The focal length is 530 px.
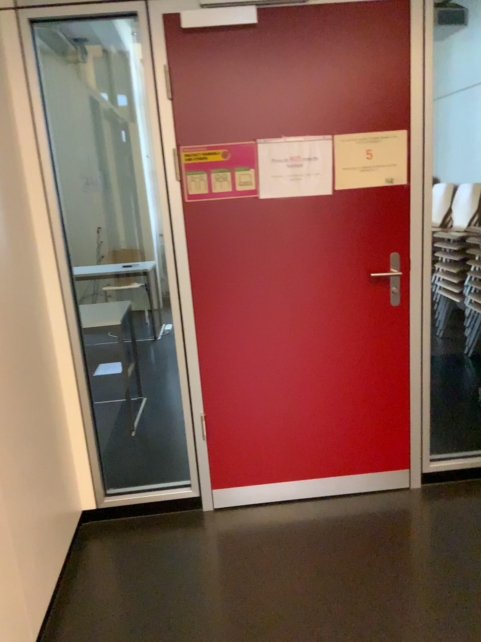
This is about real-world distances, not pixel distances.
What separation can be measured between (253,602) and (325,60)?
6.67ft

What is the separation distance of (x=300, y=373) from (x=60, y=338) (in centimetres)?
105

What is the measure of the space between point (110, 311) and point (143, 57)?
182cm

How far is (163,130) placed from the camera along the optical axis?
6.78 feet

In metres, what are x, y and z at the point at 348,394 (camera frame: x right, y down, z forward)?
(0.49, 0.36, 2.39)

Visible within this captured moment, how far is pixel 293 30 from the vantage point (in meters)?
2.02

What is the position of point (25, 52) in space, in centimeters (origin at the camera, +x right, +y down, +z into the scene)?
(-80, -97, 198)

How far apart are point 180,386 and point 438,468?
1.31 metres

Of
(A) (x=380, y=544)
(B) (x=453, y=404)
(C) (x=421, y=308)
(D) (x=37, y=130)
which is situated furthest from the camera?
(B) (x=453, y=404)

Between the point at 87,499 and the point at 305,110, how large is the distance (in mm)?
1921

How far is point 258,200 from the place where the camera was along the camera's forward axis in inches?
85.1

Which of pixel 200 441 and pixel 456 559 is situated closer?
pixel 456 559

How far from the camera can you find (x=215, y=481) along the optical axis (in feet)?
8.02

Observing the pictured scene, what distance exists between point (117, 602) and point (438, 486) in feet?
4.95

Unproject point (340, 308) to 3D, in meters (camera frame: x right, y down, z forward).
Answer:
(0.44, -0.02, 2.30)

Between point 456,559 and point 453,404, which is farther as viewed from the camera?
point 453,404

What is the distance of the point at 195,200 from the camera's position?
7.05ft

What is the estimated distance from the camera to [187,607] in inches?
74.6

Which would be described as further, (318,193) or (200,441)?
(200,441)

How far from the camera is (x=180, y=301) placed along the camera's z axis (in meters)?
2.24

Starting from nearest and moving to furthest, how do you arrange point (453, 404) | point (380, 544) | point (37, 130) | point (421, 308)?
point (37, 130)
point (380, 544)
point (421, 308)
point (453, 404)

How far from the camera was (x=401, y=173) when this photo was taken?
2164mm

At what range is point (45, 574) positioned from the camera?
1.91 m
